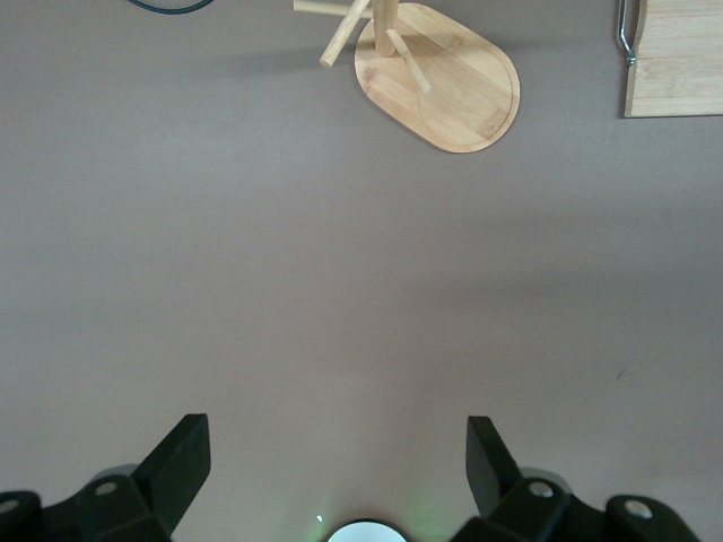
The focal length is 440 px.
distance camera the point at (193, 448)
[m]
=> 0.138
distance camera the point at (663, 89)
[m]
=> 0.533
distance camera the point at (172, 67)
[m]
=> 0.565
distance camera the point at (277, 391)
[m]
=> 0.665
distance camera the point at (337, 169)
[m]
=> 0.587
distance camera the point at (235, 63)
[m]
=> 0.561
